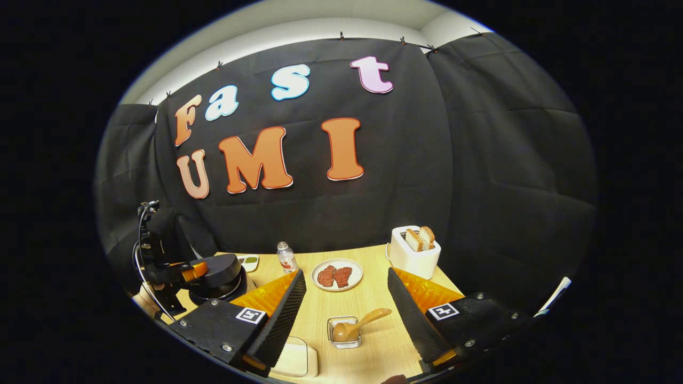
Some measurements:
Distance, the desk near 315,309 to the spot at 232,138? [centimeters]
About 88.1 cm apart.
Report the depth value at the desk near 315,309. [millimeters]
Close to 426 mm.
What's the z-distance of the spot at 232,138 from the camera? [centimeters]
I'd say 64.8 cm.
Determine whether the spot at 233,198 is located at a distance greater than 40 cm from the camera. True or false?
True.
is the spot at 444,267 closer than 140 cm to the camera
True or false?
True.
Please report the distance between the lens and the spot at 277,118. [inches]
I'd say 25.8 in.
